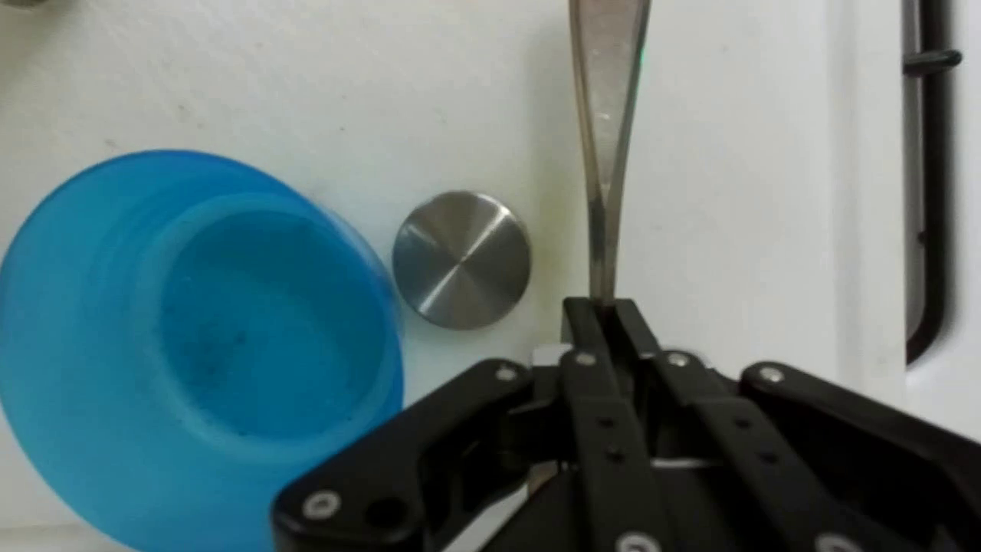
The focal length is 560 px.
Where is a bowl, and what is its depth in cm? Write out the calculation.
Position in the image: (99, 322)
Edges: (53, 490), (312, 204)
Size in pixels = sqrt((312 - 53)**2 + (490 - 204)**2) = 386 px
True size ~ 11.6 cm
Depth = focal length * true size / size in pixels = 560 * 11.6 / 386 = 16.8 cm
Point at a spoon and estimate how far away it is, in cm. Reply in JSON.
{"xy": [608, 137], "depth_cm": 15.7}
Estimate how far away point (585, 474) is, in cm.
8.4
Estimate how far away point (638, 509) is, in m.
0.07
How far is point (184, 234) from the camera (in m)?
0.18
